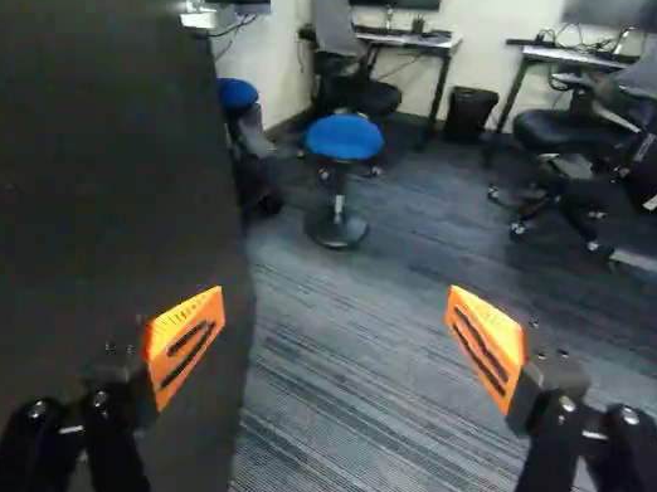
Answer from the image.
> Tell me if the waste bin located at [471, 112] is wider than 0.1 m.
yes
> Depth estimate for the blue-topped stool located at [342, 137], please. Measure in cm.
I'd say 123.2 cm.
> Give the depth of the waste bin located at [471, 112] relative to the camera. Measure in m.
Estimated at 2.466 m.
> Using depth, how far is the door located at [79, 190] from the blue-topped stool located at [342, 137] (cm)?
approx 102.8 cm
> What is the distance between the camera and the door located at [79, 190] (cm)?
Its depth is about 31.2 cm.
